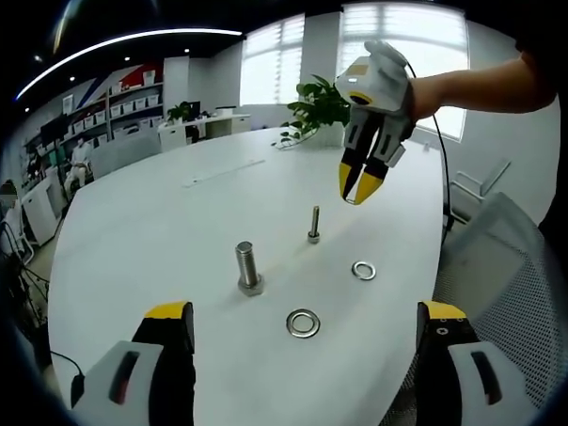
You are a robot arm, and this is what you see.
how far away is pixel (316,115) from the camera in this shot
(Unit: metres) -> 0.824
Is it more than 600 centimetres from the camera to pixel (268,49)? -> no
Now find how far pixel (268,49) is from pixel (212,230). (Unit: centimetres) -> 390.9
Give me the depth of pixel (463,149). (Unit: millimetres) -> 1520
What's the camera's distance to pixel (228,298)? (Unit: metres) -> 0.216
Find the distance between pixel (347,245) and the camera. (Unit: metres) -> 0.302
